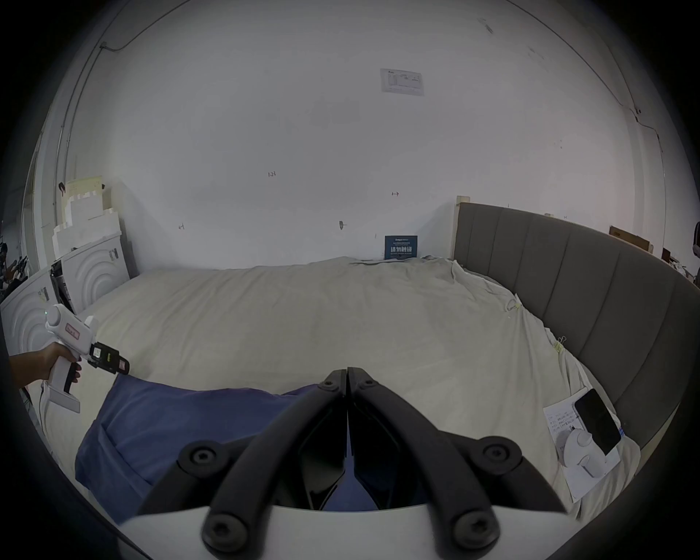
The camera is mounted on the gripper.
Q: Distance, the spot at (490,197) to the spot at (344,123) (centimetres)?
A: Best guess: 90.2 cm.
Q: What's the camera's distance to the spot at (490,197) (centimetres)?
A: Looks like 96.7 cm.
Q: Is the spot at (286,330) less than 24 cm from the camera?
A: no
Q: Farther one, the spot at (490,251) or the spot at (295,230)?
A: The spot at (295,230), I'd say.
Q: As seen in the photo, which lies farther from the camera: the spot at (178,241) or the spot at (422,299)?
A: The spot at (178,241), it's more distant.
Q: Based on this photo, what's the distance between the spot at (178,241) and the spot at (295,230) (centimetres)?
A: Roughly 79.4 cm.
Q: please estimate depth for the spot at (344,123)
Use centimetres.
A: Somewhere near 81.8 cm.
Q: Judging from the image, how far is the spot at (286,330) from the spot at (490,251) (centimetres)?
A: They're about 74.6 cm apart.
